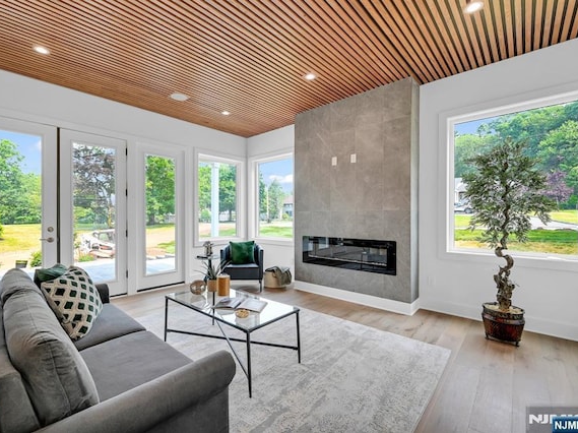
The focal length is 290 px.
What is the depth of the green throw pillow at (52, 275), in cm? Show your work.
Opposite edges: (33, 280), (65, 266)
Real size ≈ 25.3 cm
Size in the image = sqrt((65 - 33)^2 + (280 - 266)^2) = 35 px
Distance = focal length * real size / size in the image = 290 * 25.3 / 35 = 209.6 cm
